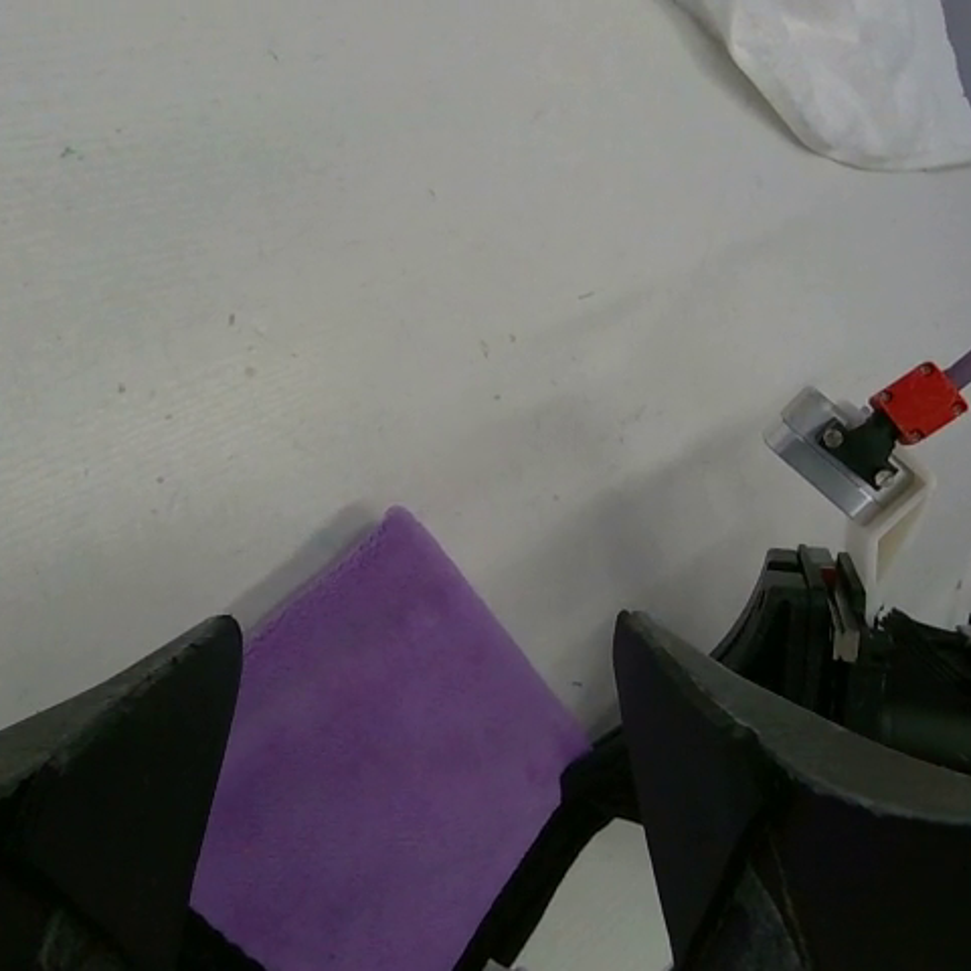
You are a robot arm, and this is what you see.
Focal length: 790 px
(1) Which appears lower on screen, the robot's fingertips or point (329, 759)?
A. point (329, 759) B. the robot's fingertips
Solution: A. point (329, 759)
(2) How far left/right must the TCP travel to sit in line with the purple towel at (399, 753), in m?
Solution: 0.016 m left.
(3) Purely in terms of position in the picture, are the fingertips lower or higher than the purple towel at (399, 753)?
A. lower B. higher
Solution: B. higher
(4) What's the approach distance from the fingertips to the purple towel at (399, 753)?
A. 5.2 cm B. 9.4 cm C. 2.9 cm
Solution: C. 2.9 cm
